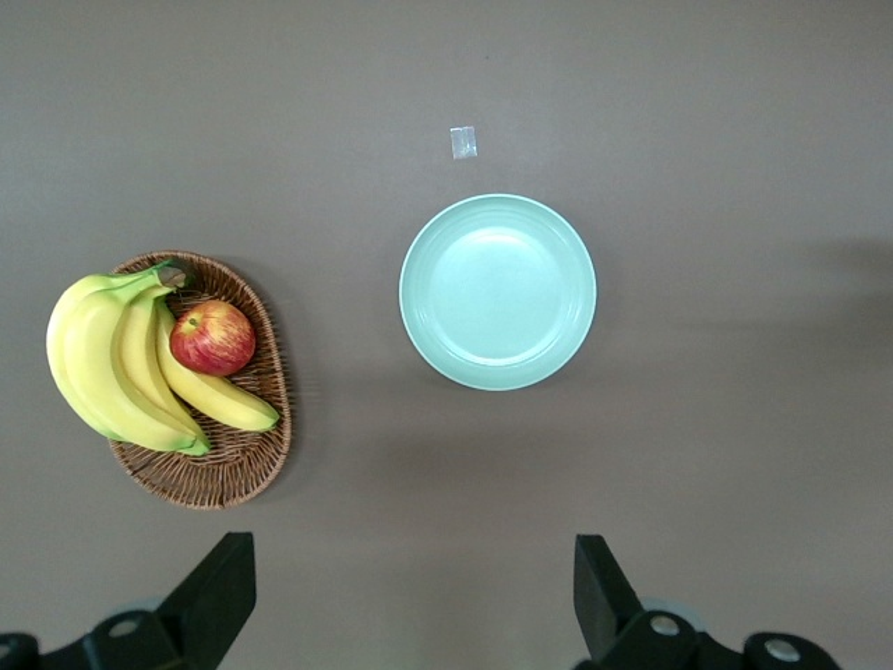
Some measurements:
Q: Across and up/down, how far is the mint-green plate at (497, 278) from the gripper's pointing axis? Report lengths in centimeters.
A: Right by 5.8 centimeters / up by 9.2 centimeters
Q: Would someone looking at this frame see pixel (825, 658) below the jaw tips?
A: Yes
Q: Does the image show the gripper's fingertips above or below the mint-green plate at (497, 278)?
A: Below
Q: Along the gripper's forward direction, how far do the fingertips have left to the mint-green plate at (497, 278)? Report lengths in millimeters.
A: ~404 millimeters
